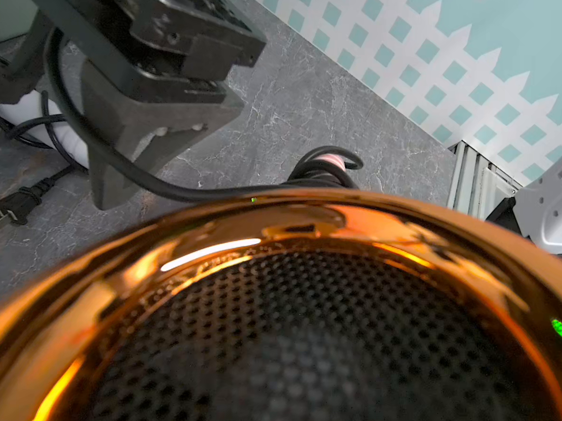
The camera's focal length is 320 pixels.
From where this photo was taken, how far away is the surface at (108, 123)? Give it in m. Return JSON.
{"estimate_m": 0.117}
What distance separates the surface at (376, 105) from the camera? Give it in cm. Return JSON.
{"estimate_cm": 57.4}
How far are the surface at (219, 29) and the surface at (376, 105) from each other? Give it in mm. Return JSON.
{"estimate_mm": 518}
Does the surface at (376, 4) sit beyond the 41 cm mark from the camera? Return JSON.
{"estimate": true}
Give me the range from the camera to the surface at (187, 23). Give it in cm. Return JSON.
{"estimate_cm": 10.0}
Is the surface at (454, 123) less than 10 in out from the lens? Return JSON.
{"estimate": false}
